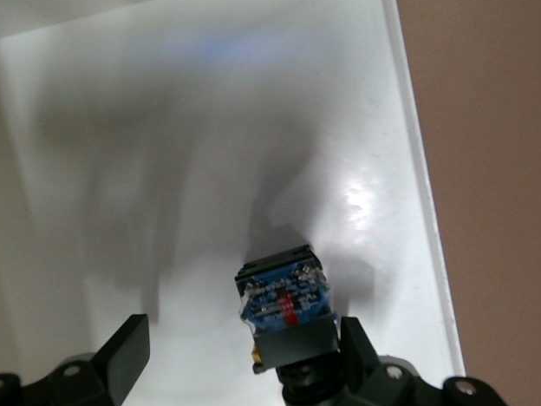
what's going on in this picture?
black gripper parts and a small black part with an exposed blue circuit board are seen over a shiny white surface with a raised edge, with a plain brown area off to the right.
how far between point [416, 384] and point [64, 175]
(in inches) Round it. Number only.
7
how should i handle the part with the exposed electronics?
gently, by its black casing
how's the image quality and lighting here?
a bit soft and grainy, with glare and shadows
